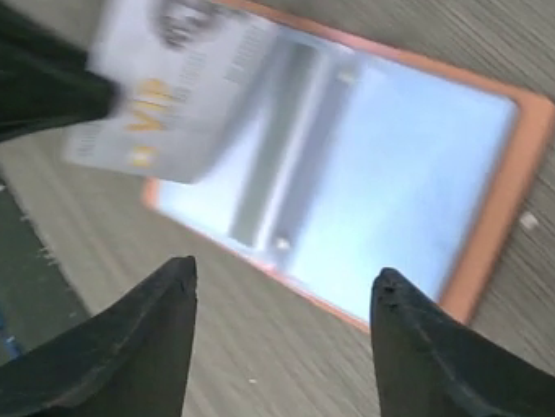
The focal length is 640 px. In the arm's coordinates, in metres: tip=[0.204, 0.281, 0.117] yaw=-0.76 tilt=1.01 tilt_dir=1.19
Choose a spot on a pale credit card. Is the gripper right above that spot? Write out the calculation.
Pale credit card: pixel (183, 56)
Going straight down, the gripper lands at: (416, 256)
Offset right in the picture ≈ -0.068 m
Offset up in the picture ≈ 0.070 m
Picture right, in the arm's axes = (cos(yaw), sin(yaw)) = (cos(-0.76), sin(-0.76)) = (0.725, -0.689)
Picture up, in the arm's axes = (-sin(yaw), cos(yaw)) = (0.689, 0.725)
Move = offset right × picture right + offset up × picture up = -0.068 × (0.725, -0.689) + 0.070 × (0.689, 0.725) = (-0.001, 0.098) m
Target = tip + move = (0.204, 0.281) + (-0.001, 0.098) = (0.203, 0.379) m
Distance to move = √((-0.001)² + 0.098²) = 0.098 m
Lined up (within 0.02 m)? 0.098 ≥ 0.02, so no
